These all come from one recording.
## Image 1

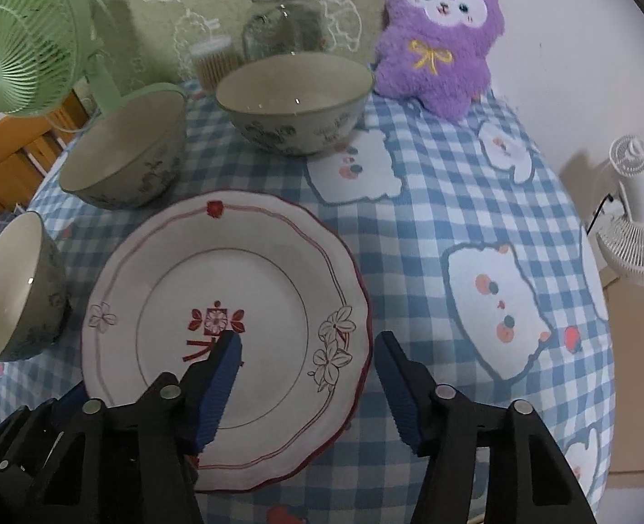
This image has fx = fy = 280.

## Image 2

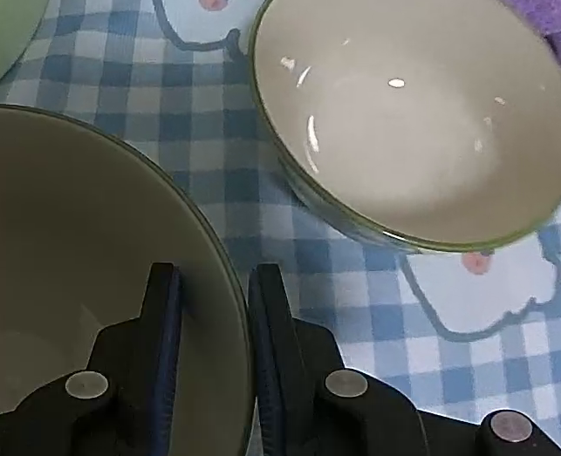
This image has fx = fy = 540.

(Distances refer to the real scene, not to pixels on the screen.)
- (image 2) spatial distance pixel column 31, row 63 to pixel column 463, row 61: 20 centimetres
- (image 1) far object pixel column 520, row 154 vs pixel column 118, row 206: pixel column 520, row 154
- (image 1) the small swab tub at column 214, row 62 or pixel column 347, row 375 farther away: the small swab tub at column 214, row 62
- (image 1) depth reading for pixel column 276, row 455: 10 centimetres
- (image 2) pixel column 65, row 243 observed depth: 14 centimetres
